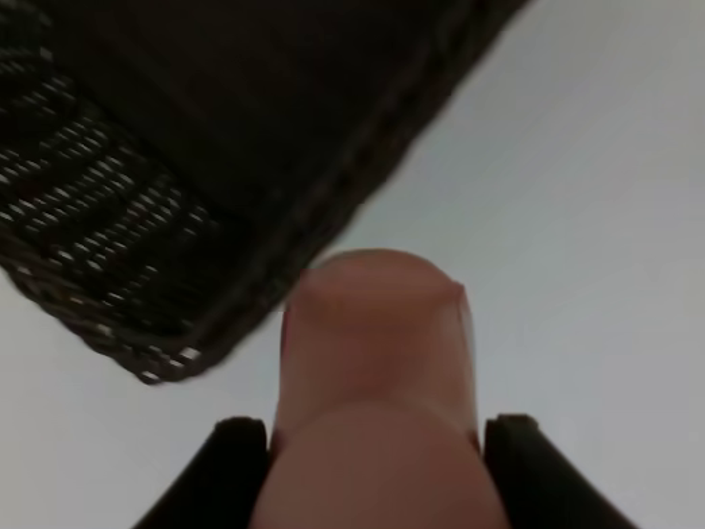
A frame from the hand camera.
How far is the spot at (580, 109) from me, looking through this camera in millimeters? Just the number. 323
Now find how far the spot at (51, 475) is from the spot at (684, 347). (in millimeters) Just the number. 321
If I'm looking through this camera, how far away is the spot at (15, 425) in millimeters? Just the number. 442
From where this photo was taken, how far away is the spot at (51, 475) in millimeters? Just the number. 442
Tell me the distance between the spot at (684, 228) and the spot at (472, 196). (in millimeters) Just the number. 82
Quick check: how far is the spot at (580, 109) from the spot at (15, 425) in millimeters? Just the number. 328
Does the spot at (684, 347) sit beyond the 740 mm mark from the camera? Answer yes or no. No.
